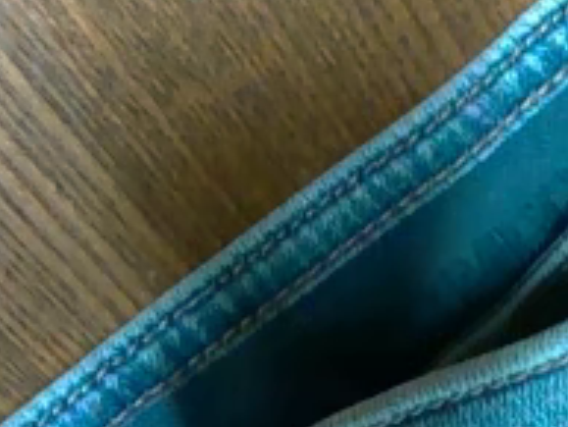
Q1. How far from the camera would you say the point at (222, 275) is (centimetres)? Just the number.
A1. 12.4

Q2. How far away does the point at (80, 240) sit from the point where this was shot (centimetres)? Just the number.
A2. 12.3

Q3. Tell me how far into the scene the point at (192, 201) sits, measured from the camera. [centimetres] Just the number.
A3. 12.2

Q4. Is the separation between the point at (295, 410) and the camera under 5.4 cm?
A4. no

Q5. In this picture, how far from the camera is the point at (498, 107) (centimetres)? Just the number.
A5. 11.9

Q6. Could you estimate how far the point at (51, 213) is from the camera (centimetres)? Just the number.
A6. 12.1

